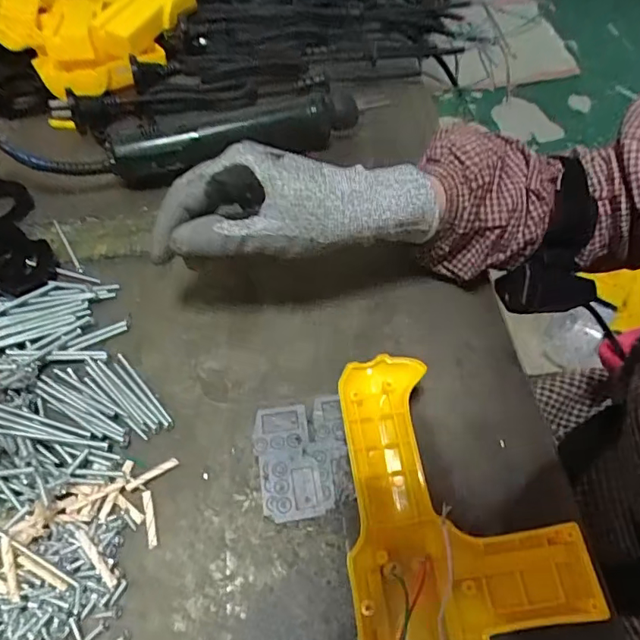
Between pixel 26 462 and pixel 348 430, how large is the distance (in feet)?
0.603

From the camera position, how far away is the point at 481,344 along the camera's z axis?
0.340 meters

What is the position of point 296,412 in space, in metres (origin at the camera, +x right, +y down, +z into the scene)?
(-0.015, 0.059, 0.317)

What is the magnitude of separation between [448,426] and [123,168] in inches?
12.77

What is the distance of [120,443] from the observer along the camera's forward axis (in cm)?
30.5

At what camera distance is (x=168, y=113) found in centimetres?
49.5

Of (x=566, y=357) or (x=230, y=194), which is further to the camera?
(x=566, y=357)

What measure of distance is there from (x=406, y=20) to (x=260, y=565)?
535 millimetres

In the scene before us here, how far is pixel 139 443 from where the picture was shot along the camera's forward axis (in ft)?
1.009

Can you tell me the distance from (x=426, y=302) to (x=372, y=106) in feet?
0.666

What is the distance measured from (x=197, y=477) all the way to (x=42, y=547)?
0.087 m

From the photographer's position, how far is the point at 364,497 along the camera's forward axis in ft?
0.869

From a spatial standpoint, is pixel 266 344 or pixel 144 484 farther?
pixel 266 344

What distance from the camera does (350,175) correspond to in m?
0.296

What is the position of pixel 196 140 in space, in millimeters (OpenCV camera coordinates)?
(-103, -149, 414)

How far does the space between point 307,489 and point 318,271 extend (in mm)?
153

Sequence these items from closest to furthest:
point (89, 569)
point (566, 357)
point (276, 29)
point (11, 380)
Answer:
point (89, 569) → point (11, 380) → point (276, 29) → point (566, 357)

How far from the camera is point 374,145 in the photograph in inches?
19.63

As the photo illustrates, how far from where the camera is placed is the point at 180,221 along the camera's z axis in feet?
0.957

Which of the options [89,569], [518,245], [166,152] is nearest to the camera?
[89,569]

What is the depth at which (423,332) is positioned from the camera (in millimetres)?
348

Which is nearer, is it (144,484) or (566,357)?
(144,484)

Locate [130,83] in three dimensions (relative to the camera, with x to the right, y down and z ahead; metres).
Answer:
(-0.185, -0.229, 0.482)
